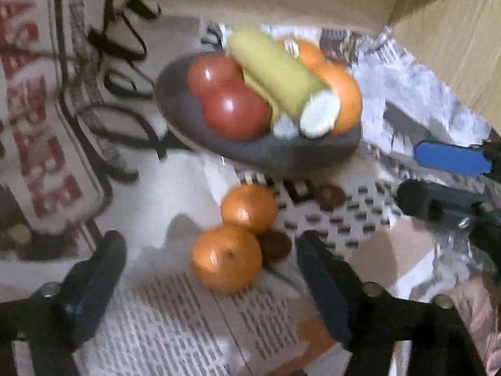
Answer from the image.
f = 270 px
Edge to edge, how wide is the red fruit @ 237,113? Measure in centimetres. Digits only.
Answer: 4.5
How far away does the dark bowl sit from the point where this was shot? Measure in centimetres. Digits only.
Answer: 20.2
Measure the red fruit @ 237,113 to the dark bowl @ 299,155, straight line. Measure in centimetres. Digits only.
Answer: 6.0
